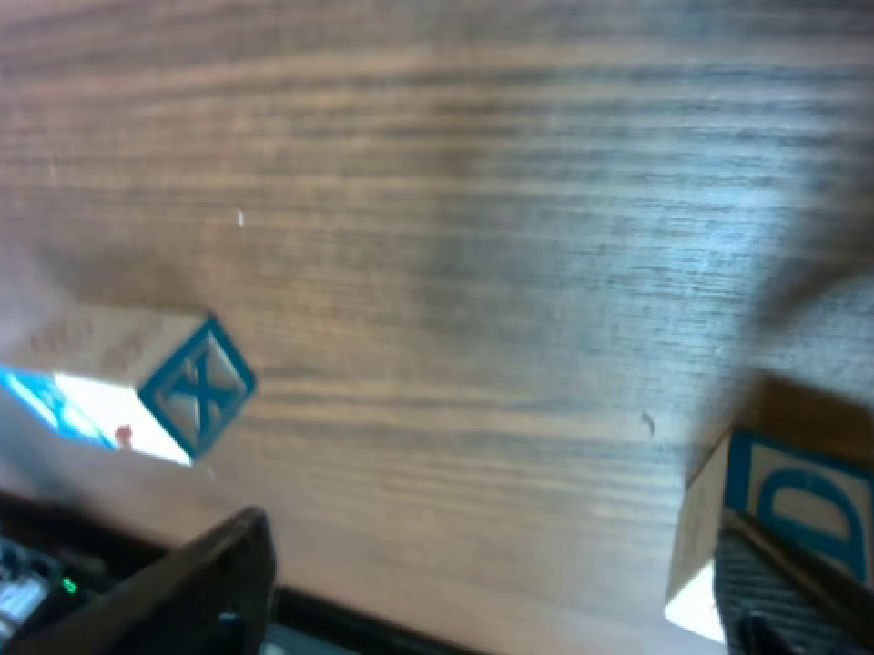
Measure how far the blue-and-white block at pixel x=130, y=375 is from the gripper's fingertips. Use m. Round it. Close to 0.10 metres.
